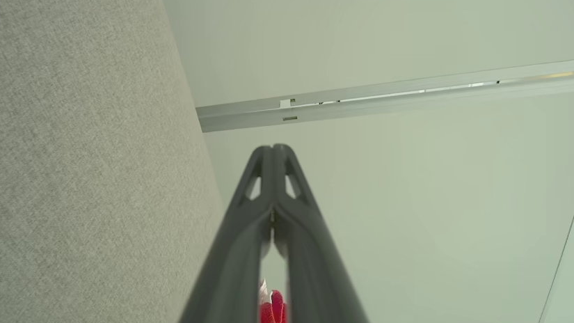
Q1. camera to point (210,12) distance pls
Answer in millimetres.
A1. Its depth is about 614 millimetres.

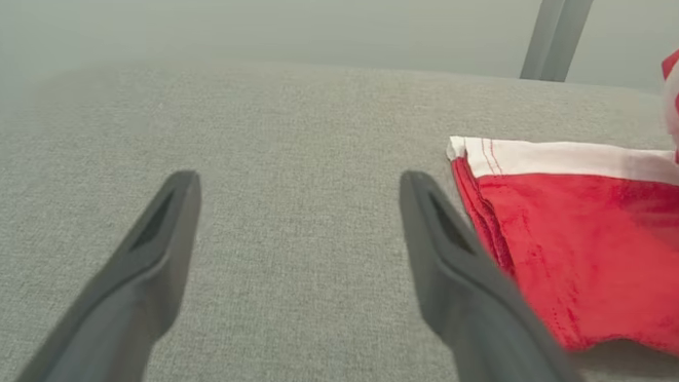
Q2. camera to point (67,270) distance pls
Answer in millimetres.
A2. Its depth is about 255 millimetres.

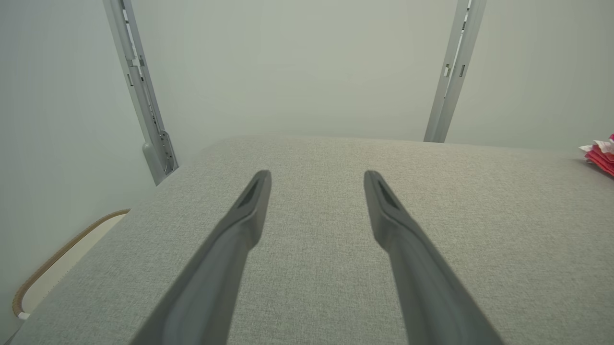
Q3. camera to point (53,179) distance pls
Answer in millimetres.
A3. Its depth is about 483 millimetres.

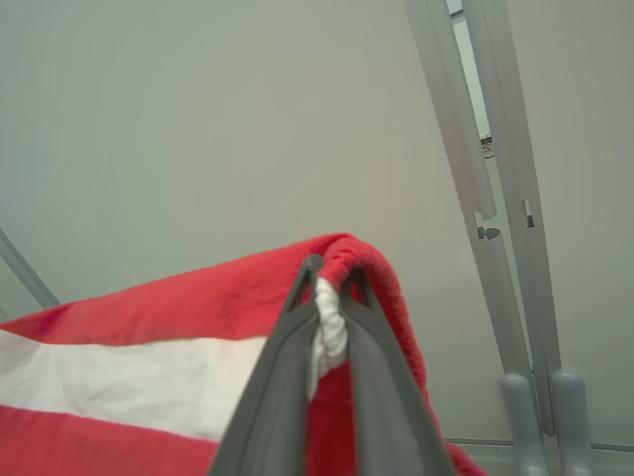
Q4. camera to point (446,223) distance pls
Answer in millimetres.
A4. Its depth is about 384 millimetres.

